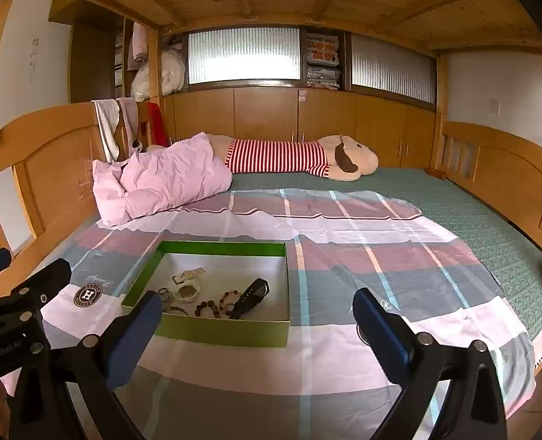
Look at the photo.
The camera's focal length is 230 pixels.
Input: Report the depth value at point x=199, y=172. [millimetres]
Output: Roughly 832 millimetres from the viewpoint.
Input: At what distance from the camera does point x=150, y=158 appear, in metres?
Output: Estimated at 0.791 metres.
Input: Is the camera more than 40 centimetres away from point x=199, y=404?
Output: No
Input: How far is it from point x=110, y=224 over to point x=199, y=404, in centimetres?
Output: That's roughly 66.6 centimetres.
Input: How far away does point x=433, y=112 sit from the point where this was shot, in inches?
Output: It's 48.9 inches away.
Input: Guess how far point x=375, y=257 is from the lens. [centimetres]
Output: Its depth is about 53.9 centimetres.
